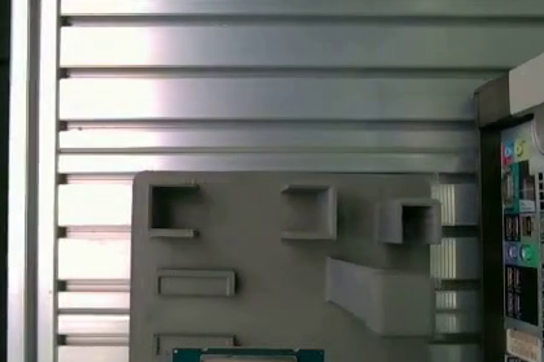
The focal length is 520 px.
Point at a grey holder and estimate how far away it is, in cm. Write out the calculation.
Position in the image: (392, 301)
Endpoints: (373, 331), (384, 270)
Size in pixels = sqrt((384 - 373)**2 + (331 - 270)**2) = 62 px
True size ~ 2.9 cm
Depth = focal length * true size / size in pixels = 520 * 2.9 / 62 = 24.3 cm
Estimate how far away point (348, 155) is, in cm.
38.3
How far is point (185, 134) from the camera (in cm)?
38.5
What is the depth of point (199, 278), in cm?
36.4
